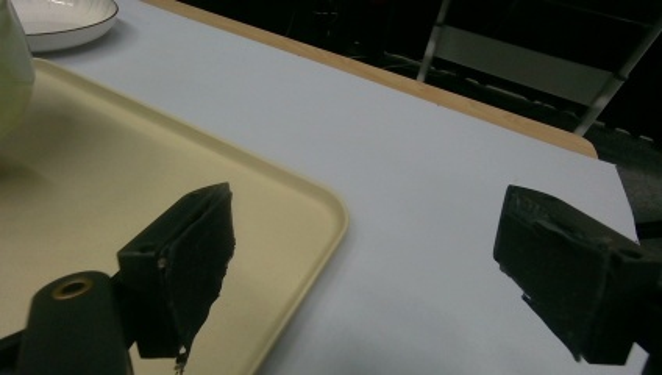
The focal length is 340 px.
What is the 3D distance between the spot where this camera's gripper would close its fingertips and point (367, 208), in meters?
0.156

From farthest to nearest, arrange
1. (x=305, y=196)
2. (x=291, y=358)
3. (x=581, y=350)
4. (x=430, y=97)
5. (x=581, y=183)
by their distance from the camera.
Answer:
(x=430, y=97)
(x=581, y=183)
(x=305, y=196)
(x=291, y=358)
(x=581, y=350)

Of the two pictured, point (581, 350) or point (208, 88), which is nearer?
point (581, 350)

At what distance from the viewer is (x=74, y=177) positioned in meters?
0.244

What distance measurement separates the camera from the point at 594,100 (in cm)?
142.5

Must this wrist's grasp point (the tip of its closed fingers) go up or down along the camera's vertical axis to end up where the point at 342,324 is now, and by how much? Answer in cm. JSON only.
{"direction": "down", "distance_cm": 7.3}

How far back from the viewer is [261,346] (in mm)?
178

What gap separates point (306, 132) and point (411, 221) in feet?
0.446

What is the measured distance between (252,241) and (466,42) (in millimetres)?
1652

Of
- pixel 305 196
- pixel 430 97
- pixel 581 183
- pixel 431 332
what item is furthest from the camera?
pixel 430 97

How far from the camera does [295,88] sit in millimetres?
395

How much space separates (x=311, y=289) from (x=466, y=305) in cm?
9.9

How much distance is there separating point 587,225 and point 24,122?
37.8cm

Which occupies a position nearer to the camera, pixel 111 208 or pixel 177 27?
pixel 111 208

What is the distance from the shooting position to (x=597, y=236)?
0.064 metres

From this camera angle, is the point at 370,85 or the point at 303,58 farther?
the point at 303,58

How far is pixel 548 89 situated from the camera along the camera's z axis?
1.511 m

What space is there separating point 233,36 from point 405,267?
16.37 inches

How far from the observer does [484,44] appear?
153.0 cm

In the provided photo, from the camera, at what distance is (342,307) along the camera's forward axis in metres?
0.203

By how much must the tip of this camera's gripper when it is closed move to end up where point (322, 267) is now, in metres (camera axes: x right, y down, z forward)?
(-0.014, 0.043, 0.098)

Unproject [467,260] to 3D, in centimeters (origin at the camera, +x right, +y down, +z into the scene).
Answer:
(9.9, 5.3, 24.3)

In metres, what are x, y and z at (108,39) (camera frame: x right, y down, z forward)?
(-0.276, -0.183, 0.419)

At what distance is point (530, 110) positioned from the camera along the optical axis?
1818 mm

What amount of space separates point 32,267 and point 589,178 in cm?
46.2

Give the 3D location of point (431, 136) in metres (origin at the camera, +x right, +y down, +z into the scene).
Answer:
(0.107, -0.053, 0.358)

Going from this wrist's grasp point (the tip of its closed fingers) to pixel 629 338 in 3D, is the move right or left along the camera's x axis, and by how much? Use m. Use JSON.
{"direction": "right", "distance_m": 0.047}
